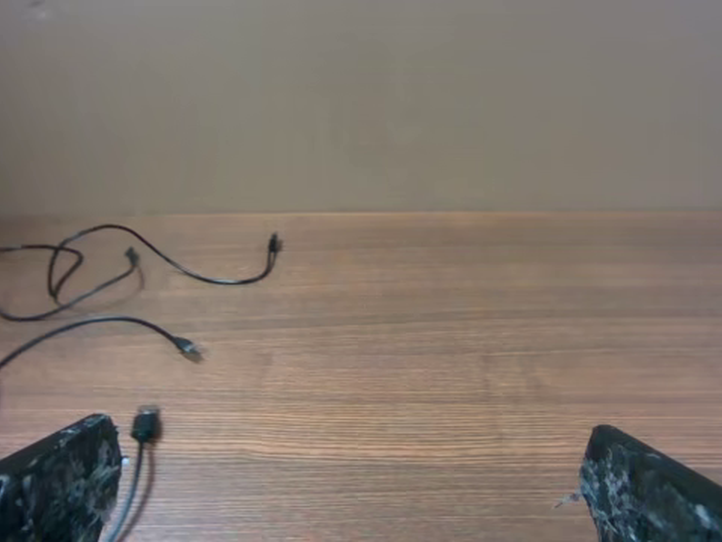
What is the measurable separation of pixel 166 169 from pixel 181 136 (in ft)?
0.16

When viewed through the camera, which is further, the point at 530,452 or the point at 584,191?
the point at 584,191

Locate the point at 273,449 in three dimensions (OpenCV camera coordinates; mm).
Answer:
(-55, 111, 304)

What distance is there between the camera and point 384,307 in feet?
1.43

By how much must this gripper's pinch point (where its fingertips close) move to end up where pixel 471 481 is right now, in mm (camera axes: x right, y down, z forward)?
(65, 88, 186)

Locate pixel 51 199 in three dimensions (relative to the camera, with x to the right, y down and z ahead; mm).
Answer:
(-401, -93, 627)

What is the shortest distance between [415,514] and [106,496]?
0.692ft

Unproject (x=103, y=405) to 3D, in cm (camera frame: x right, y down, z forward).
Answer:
(-18.0, 9.4, 33.8)

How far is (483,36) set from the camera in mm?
520

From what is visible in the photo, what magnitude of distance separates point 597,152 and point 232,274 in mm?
442

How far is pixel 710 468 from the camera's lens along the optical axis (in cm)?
28.5

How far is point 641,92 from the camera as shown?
54.0cm

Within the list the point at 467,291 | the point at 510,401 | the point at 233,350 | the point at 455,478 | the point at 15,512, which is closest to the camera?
the point at 15,512

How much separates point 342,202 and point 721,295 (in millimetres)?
409

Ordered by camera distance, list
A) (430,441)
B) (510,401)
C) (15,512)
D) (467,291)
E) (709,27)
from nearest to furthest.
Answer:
(15,512)
(430,441)
(510,401)
(467,291)
(709,27)

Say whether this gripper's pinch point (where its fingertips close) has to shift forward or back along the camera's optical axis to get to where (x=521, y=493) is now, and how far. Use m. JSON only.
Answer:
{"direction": "forward", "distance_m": 0.179}

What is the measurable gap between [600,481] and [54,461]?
0.09 metres

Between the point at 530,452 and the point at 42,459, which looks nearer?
the point at 42,459

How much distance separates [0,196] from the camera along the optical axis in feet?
2.05

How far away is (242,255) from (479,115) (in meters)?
0.31

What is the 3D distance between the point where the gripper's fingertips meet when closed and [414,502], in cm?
20.2

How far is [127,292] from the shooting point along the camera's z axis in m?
0.46

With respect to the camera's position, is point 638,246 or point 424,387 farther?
point 638,246

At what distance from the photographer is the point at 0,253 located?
1.762 feet

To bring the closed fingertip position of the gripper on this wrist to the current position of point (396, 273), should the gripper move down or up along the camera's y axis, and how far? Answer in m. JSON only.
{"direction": "up", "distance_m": 0.032}

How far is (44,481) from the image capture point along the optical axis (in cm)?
7.2

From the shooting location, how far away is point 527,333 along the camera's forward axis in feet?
1.31
